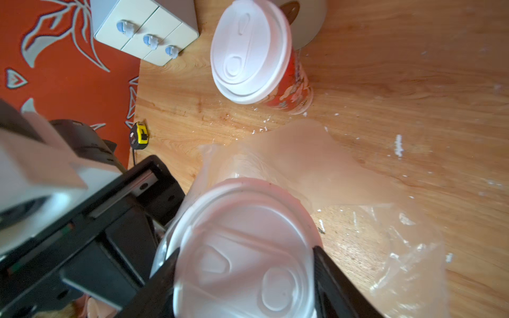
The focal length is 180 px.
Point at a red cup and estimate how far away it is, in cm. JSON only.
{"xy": [259, 61], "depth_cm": 15.8}
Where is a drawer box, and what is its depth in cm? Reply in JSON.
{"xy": [145, 30], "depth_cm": 40.4}
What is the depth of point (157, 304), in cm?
6.5
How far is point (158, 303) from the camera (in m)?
0.066
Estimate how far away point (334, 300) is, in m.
0.070
